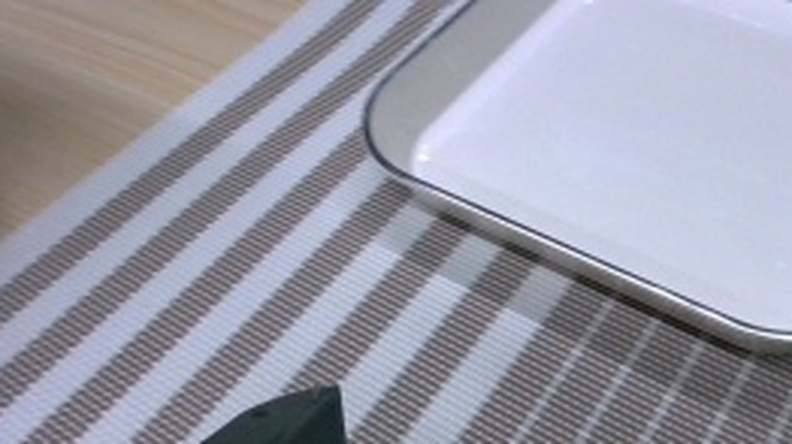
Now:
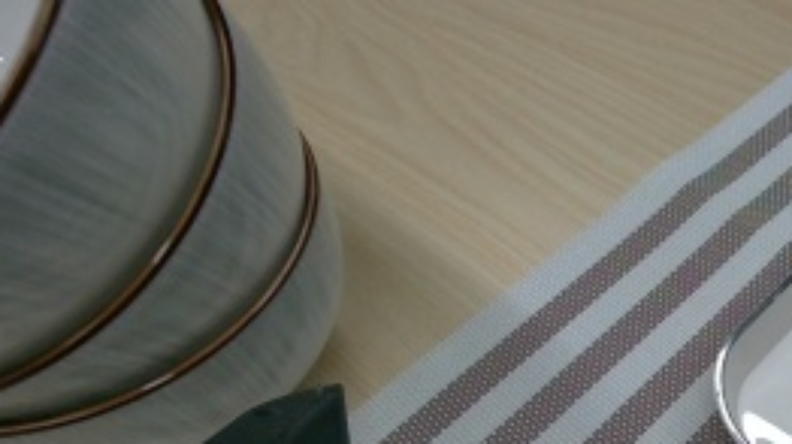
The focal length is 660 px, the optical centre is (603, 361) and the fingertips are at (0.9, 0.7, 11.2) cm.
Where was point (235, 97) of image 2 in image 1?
out of view
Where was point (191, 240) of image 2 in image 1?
out of view
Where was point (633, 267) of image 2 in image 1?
[312, 66]
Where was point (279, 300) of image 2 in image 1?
out of view
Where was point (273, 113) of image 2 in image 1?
out of view
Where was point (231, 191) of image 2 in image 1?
out of view
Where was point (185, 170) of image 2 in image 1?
out of view
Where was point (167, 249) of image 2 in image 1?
out of view
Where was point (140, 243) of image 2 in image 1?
out of view
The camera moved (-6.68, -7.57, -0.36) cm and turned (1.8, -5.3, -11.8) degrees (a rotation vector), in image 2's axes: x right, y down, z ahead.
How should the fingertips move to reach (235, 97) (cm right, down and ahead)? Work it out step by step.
Same point in image 1: out of view, so can't triangulate
Depth: about 13.3 cm
Right of the camera = (x - centre x) * depth / focal length = (235 - 603) * 13.3 / 660 = -7.4 cm
Down from the camera = (y - centre y) * depth / focal length = (97 - 361) * 13.3 / 660 = -5.3 cm
Offset = (right, down, depth) - fingertips = (-7.4, -5.3, 13.3) - (0.9, 0.7, 11.2) = (-8.3, -6.0, 2.1) cm
Would the fingertips close on that exact spot? no
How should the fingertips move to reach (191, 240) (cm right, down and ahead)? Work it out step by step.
Same point in image 1: out of view, so can't triangulate
Depth: about 12.6 cm
Right of the camera = (x - centre x) * depth / focal length = (191 - 603) * 12.6 / 660 = -7.9 cm
Down from the camera = (y - centre y) * depth / focal length = (240 - 361) * 12.6 / 660 = -2.3 cm
Offset = (right, down, depth) - fingertips = (-7.9, -2.3, 12.6) - (0.9, 0.7, 11.2) = (-8.8, -3.0, 1.4) cm
Would the fingertips close on that exact spot? no
